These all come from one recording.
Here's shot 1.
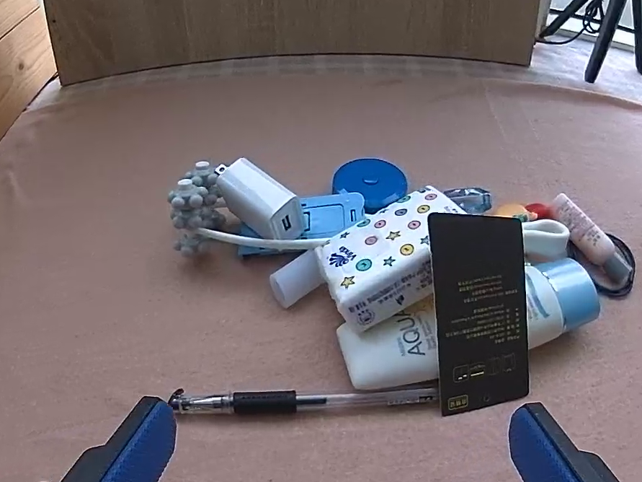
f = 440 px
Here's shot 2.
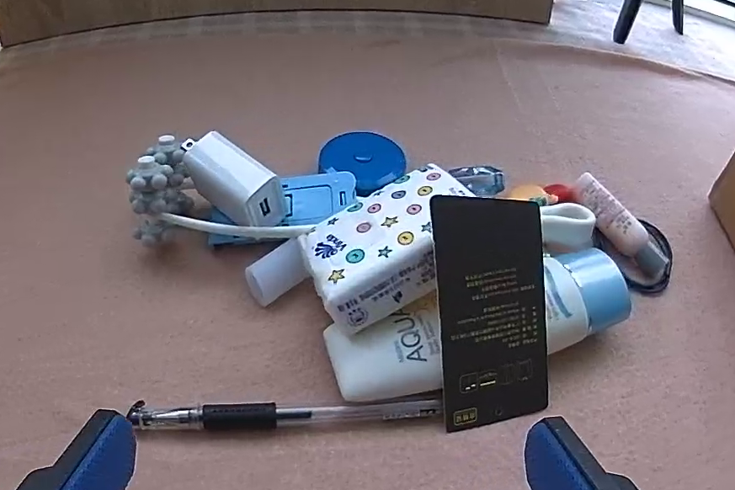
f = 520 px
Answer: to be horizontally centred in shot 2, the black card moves left.
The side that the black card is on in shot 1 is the right.
